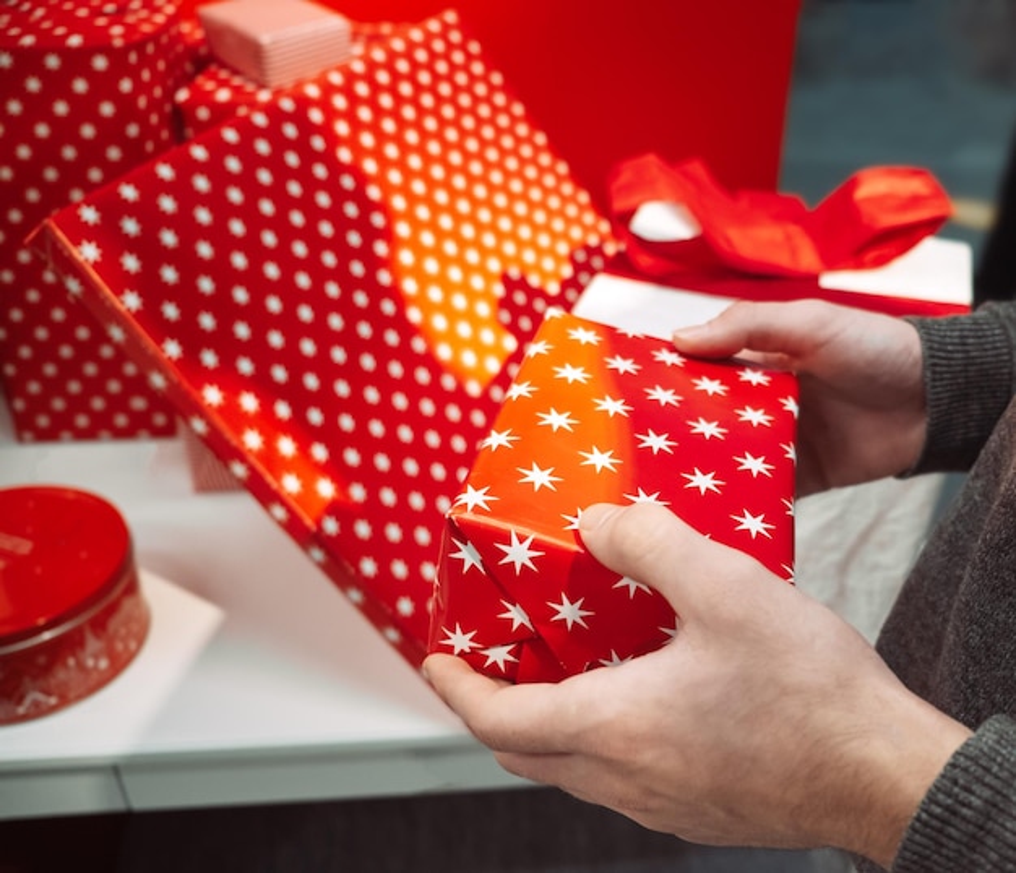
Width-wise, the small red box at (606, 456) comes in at 5 inches.
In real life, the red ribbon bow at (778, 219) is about 7 inches long.
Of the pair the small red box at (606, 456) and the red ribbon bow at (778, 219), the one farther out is the red ribbon bow.
